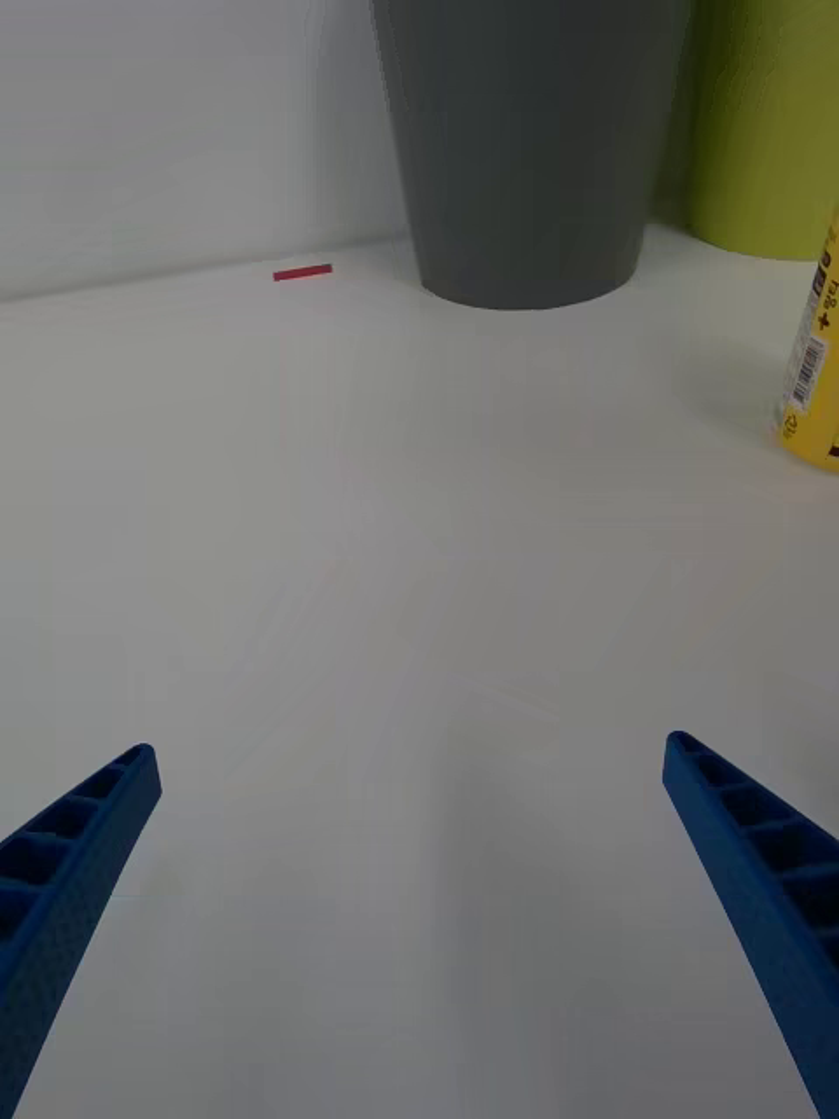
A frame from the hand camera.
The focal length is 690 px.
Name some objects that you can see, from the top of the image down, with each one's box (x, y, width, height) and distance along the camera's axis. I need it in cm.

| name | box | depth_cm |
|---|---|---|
| dark gray pot | [372, 0, 318, 309] | 37.1 |
| red strip | [273, 264, 59, 17] | 52.8 |

